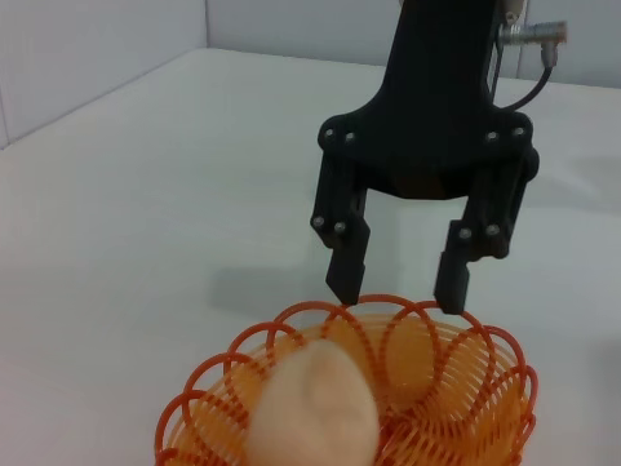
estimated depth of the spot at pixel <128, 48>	83 cm.
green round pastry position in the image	Not visible.
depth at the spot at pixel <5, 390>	40 cm.
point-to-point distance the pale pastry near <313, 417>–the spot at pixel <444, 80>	15 cm.
